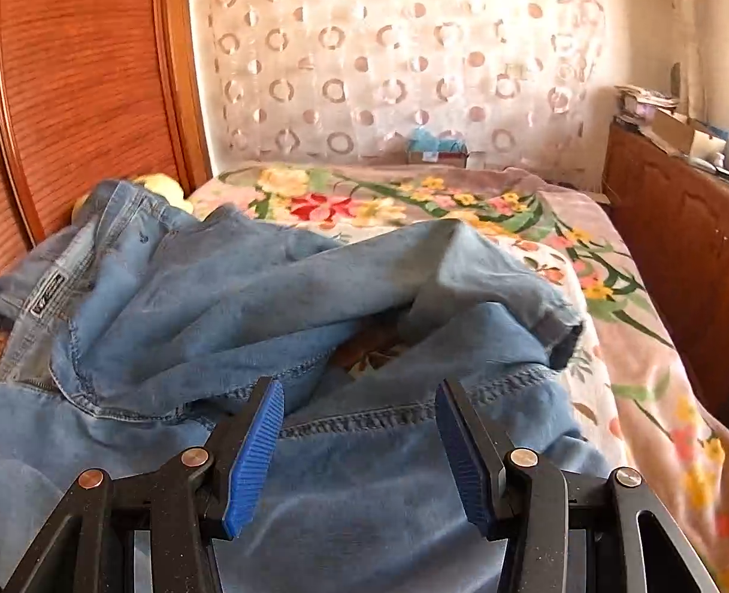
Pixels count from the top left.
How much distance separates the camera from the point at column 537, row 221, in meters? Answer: 1.1 metres
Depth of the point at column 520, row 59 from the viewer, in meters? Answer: 1.6 metres
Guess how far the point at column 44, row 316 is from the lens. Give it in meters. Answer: 0.3 metres
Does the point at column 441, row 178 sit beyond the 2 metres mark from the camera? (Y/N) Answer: N
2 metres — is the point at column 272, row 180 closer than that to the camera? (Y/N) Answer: Y
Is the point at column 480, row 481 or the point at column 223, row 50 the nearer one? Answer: The point at column 480, row 481
